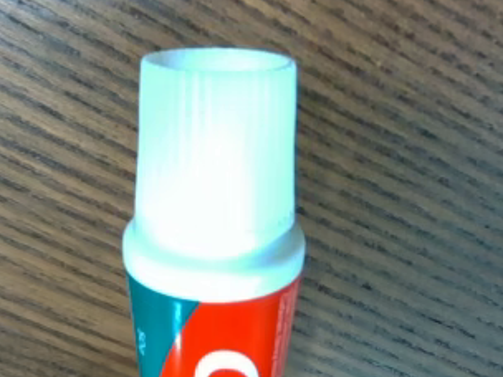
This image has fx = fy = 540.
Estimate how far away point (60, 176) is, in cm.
7.5
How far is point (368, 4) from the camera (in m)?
0.07
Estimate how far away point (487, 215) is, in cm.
7.8
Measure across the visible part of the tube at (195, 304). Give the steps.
Actual size ~ 2.0 cm
Opposite edges: (131, 304), (295, 304)
Size in pixels = 295 - 131 = 164 px
